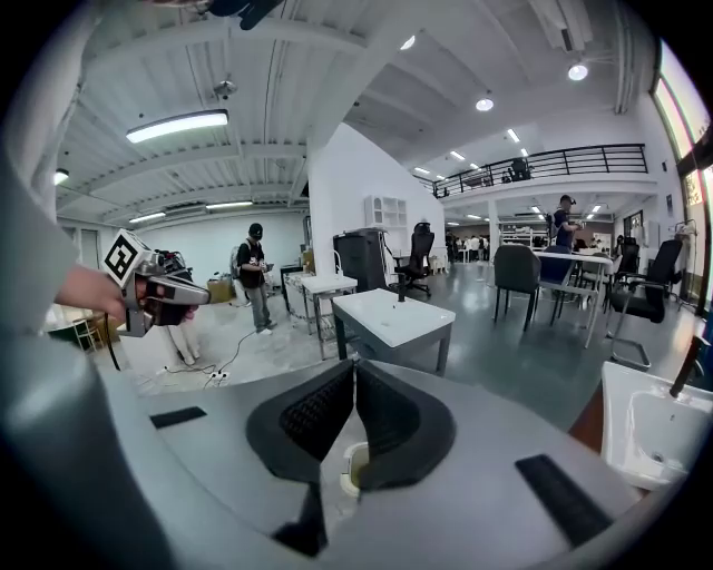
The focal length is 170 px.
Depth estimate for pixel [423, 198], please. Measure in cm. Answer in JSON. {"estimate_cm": 401.9}
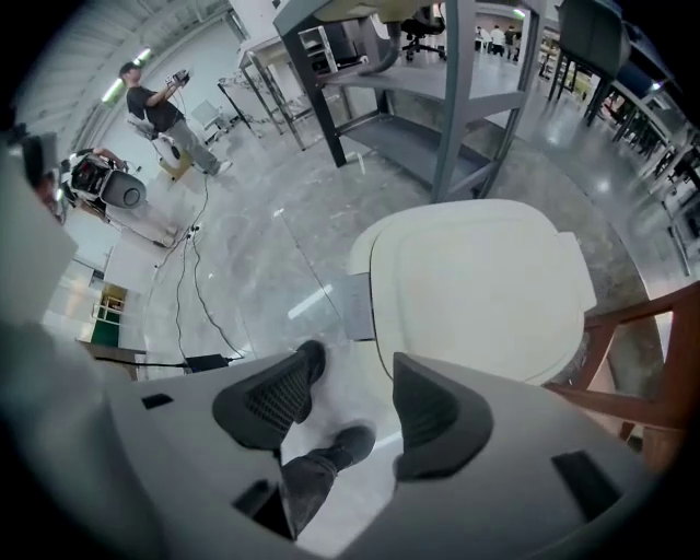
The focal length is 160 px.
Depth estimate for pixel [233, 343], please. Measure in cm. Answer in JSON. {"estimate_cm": 62.8}
